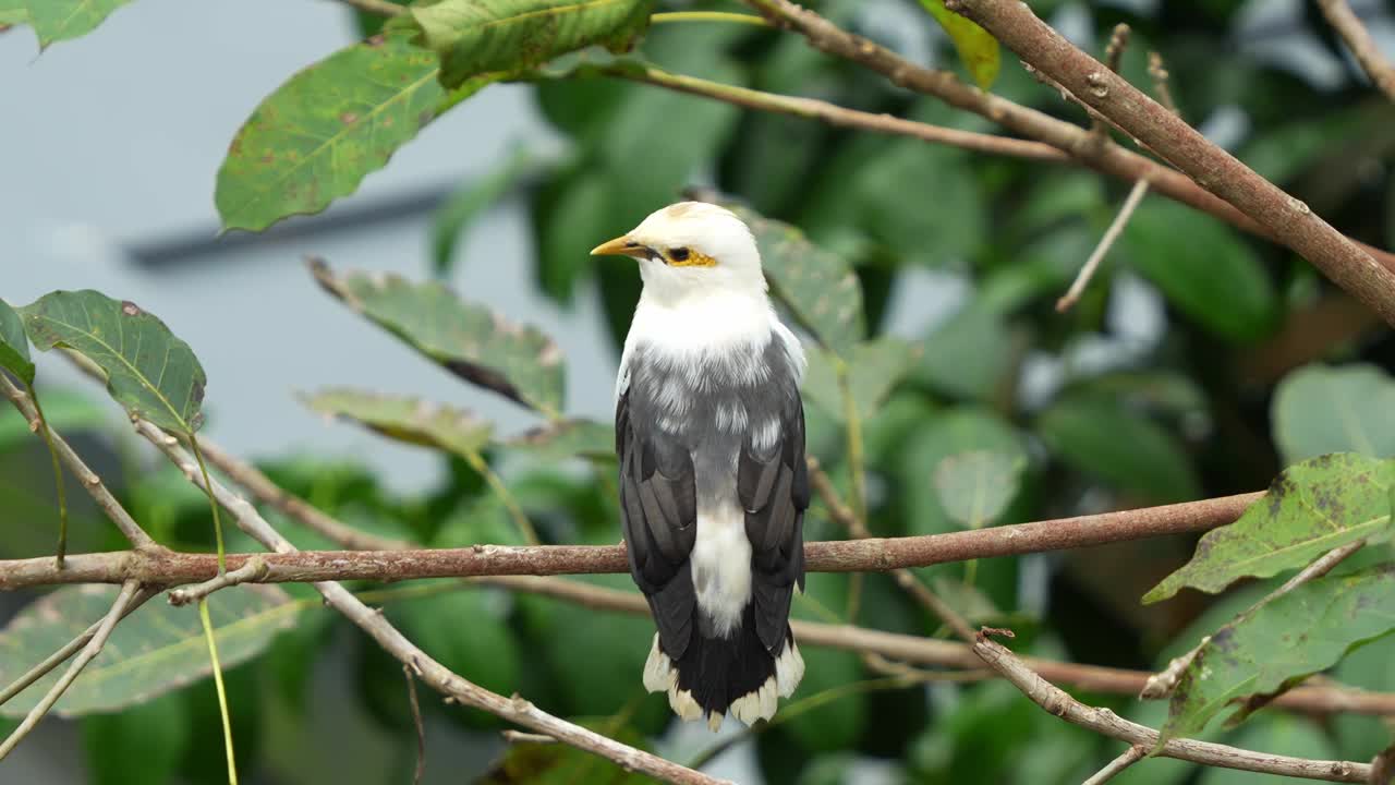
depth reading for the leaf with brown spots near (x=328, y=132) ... 35 in
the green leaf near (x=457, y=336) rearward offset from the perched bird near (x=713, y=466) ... 6 in
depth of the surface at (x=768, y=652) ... 34 in
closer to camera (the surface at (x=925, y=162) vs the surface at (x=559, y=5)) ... the surface at (x=559, y=5)
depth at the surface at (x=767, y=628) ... 34 in
